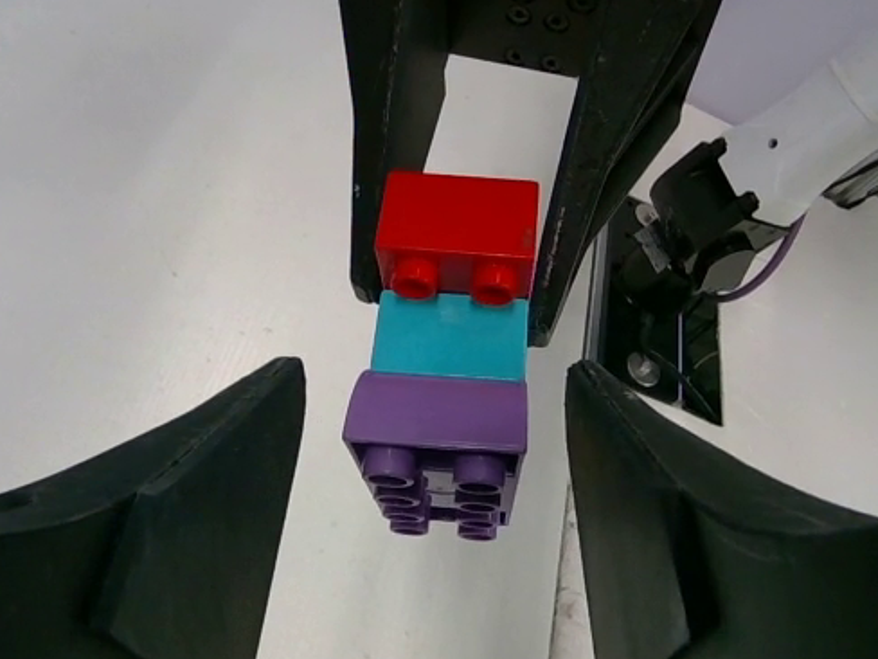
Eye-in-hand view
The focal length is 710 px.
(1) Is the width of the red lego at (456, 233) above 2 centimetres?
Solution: yep
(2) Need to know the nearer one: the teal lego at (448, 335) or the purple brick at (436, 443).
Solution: purple brick
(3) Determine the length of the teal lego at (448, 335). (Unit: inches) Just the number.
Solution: 1
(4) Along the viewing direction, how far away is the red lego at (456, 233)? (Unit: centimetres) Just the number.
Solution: 14
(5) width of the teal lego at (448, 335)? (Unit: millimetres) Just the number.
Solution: 17
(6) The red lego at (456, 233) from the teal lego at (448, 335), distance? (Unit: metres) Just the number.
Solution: 0.02
